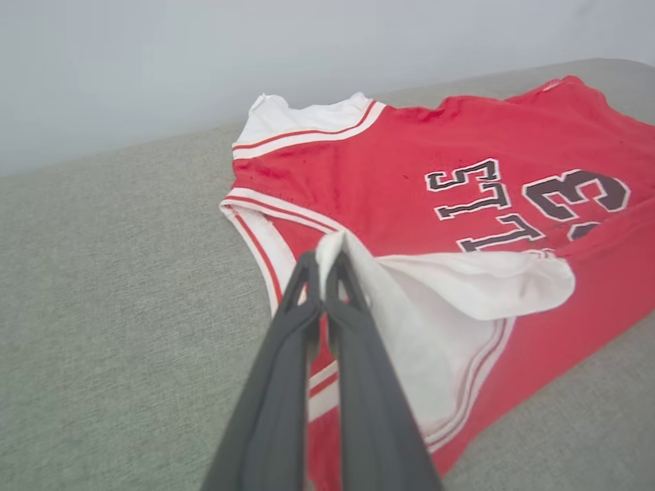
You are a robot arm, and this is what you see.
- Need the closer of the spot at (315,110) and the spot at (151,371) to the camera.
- The spot at (151,371).
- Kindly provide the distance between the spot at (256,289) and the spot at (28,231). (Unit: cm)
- 19.5 cm.
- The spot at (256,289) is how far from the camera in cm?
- 21.5 cm.
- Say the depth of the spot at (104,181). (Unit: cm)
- 30.0 cm.
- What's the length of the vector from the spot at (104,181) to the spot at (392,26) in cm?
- 45.6 cm.
